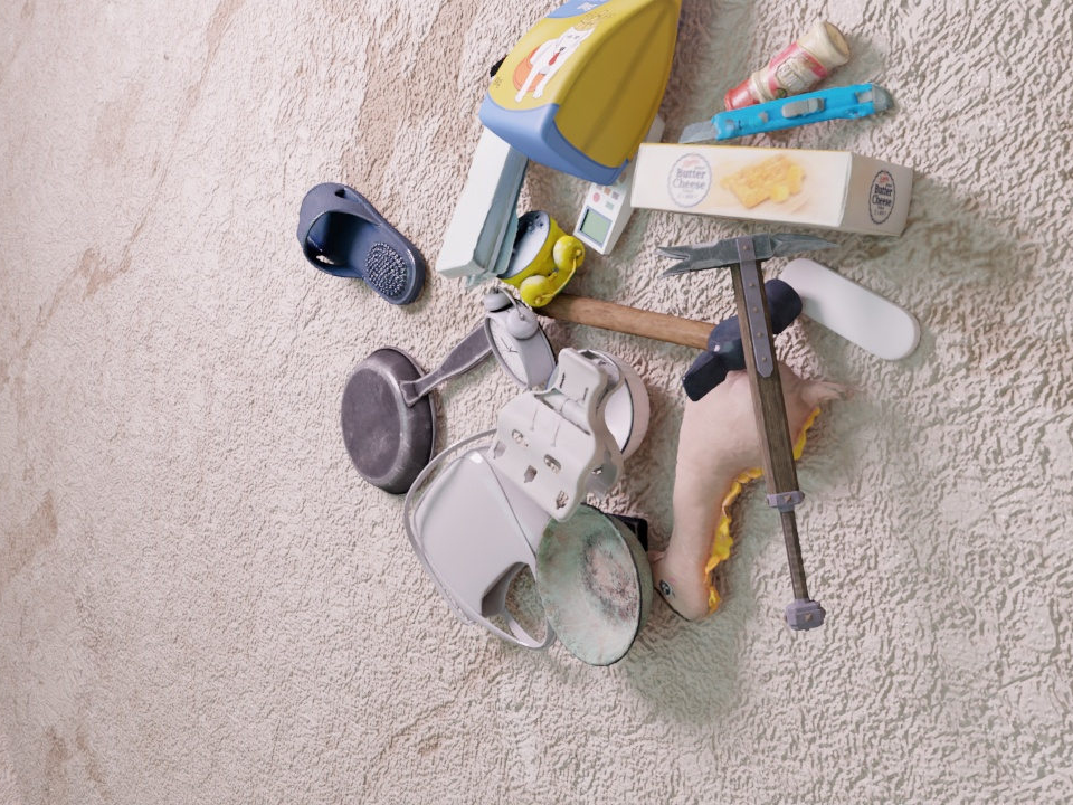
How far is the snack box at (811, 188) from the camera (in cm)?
84.6
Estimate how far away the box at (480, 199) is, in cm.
104.9
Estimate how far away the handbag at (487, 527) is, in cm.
109.7
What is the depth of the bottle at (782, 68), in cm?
86.4
